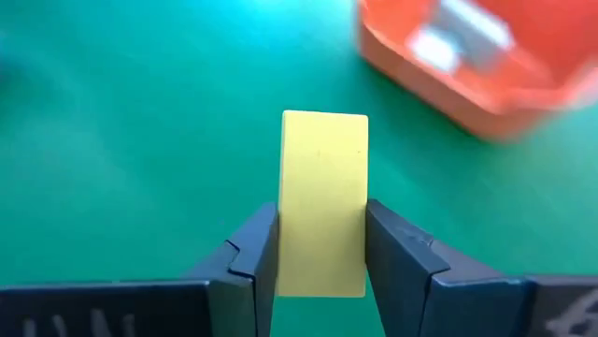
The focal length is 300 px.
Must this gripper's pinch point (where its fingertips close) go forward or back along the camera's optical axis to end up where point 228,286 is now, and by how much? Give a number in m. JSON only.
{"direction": "back", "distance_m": 0.058}

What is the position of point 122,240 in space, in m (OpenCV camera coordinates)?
(-0.113, 0.047, 0.197)

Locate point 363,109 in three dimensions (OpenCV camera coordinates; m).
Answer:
(0.048, -0.042, 0.225)

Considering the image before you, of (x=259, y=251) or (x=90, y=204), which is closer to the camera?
(x=259, y=251)

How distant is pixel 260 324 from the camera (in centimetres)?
7.4

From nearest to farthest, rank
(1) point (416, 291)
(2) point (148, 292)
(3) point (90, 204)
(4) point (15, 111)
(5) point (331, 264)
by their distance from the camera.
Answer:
(2) point (148, 292) → (1) point (416, 291) → (5) point (331, 264) → (3) point (90, 204) → (4) point (15, 111)

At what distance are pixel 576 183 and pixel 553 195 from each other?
18 millimetres

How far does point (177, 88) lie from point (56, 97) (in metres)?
0.10

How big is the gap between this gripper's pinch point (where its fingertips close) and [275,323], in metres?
0.10

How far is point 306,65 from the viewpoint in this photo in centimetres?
24.5

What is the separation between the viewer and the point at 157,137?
226 millimetres

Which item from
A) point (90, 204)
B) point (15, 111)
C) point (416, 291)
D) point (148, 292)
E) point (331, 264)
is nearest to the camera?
point (148, 292)

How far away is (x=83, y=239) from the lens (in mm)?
199

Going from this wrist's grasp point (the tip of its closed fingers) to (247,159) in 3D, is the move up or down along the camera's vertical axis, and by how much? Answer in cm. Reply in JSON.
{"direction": "up", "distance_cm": 2.4}

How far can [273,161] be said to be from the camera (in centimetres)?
21.3

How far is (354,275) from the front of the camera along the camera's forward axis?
9.9 cm

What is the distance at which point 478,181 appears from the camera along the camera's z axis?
20.0 cm

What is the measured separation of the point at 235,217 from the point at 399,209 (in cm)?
10.6

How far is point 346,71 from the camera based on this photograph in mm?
240

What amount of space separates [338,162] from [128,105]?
20.7 cm

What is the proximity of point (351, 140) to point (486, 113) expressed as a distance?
0.381ft

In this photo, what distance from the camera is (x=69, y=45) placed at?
271 mm

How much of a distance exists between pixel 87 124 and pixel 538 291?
0.920ft

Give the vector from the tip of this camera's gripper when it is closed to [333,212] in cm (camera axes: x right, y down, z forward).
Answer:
(0.1, -0.4, -0.9)

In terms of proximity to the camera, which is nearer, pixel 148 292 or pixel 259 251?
pixel 148 292

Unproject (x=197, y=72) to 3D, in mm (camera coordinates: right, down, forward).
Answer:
(-82, -77, 249)

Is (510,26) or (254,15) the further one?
(254,15)
